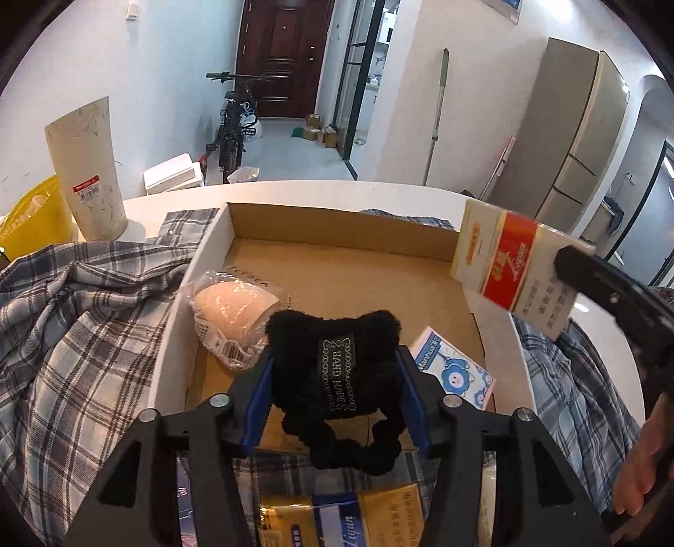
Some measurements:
| straight-line distance the cardboard tray @ 346,229 to the black fuzzy pouch @ 335,358 | 6.0 inches |
| range point 155,383 to the blue-patterned box @ 453,370 | 7.1 inches |
| the blue-patterned box @ 453,370 distance from viewpoint | 6.2 inches |
| farther of point 199,104 and the black fuzzy pouch @ 335,358 | point 199,104 |
| nearest pick (point 421,151, the cardboard tray @ 346,229) | the cardboard tray @ 346,229 |
| distance from camera to point 155,383 | 4.0 inches |
| distance from point 518,240 to point 378,121 | 60.3 inches |
